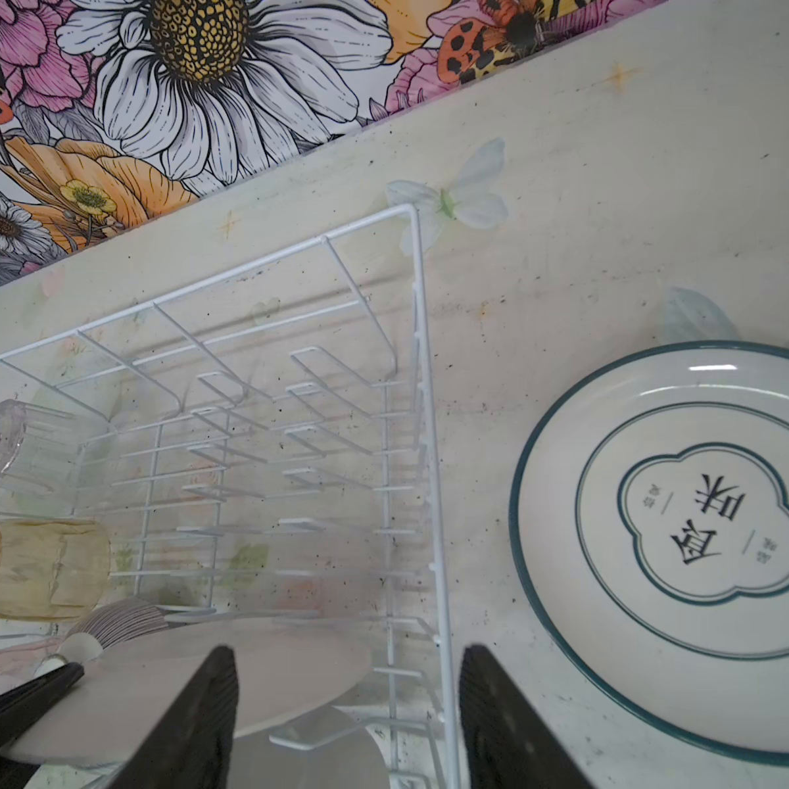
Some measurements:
Could you check whether the gripper is right or left of the striped bowl at (125,621) in this image?
(1) left
(2) right
Answer: 2
Could you check whether the gripper is right or left of the amber tumbler in this image?
(1) left
(2) right
Answer: 2
